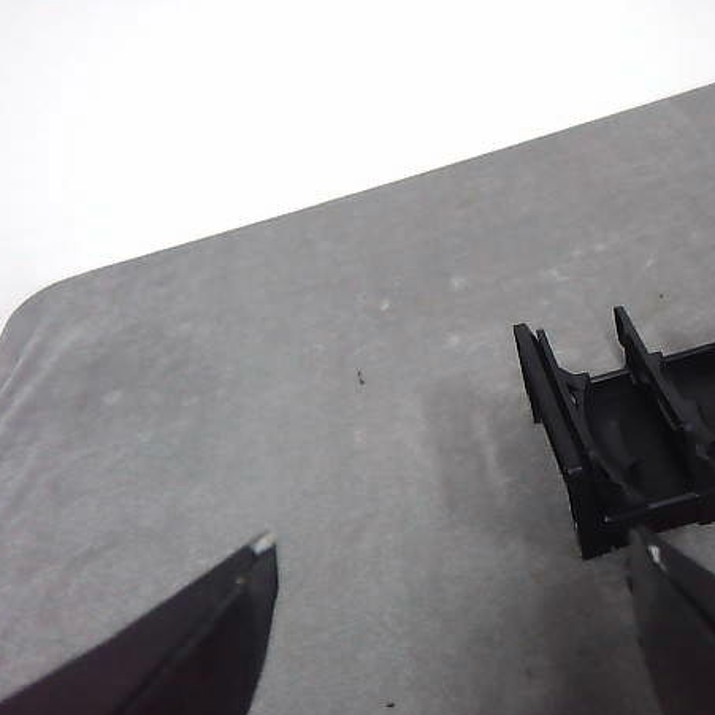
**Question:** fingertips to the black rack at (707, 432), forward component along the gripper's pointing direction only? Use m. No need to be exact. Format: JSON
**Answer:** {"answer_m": 0.29}

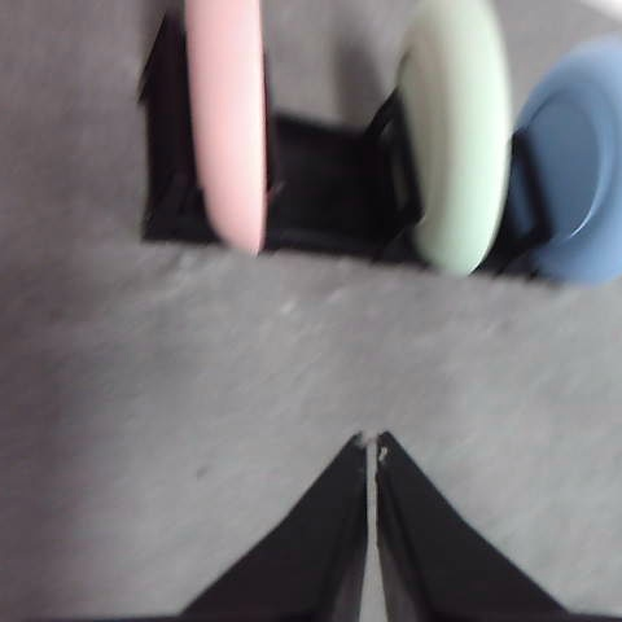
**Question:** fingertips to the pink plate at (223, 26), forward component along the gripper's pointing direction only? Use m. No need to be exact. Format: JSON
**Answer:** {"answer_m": 0.17}

